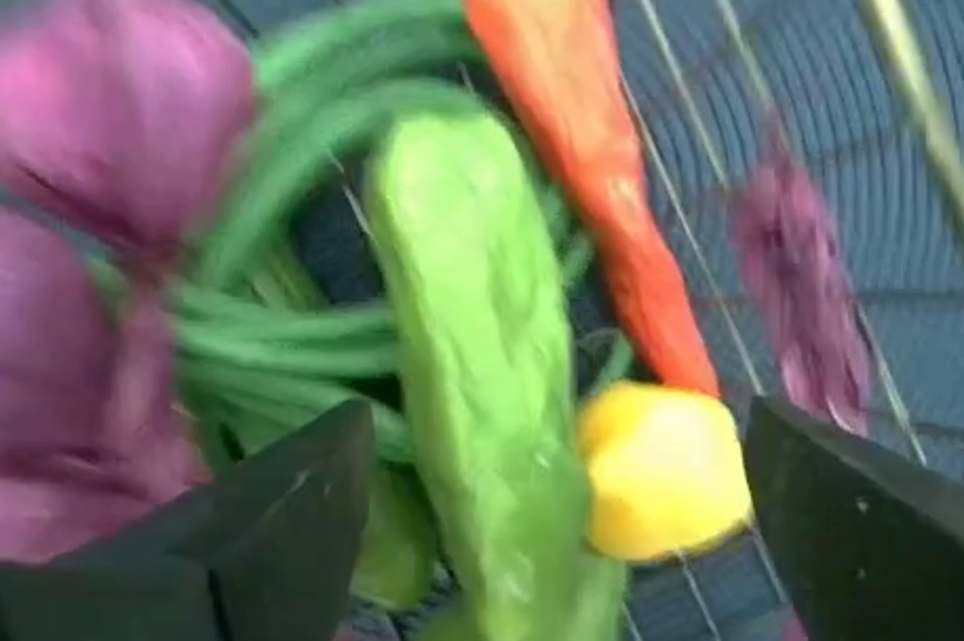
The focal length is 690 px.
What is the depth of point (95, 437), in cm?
13.1
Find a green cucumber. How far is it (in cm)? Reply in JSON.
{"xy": [484, 403], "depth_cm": 15.3}
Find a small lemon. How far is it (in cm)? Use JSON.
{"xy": [661, 469], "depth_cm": 16.9}
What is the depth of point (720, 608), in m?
0.23
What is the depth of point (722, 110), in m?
0.22
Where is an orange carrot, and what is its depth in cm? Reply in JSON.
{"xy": [576, 129], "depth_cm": 17.6}
